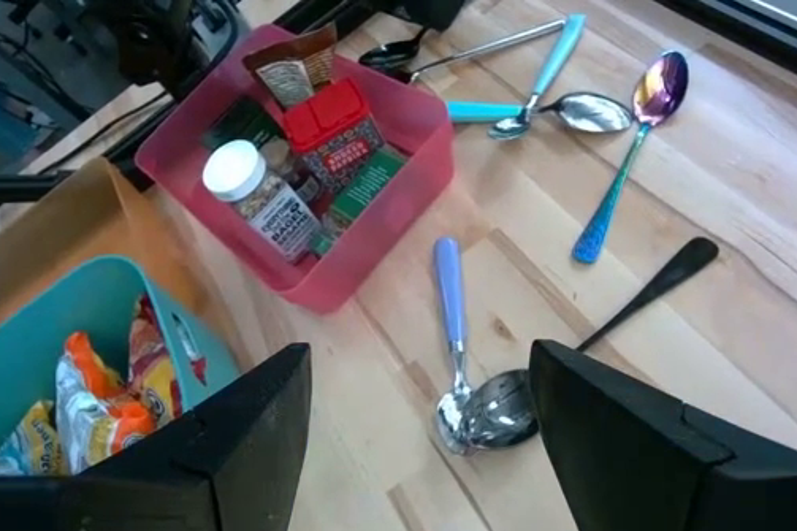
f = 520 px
If the periwinkle handle and the white-capped jar traded places, would the white-capped jar then be on the right or left of the periwinkle handle in the photo?
right
Suppose the white-capped jar gets nudged to the right in the picture; would it end up more centred?
yes
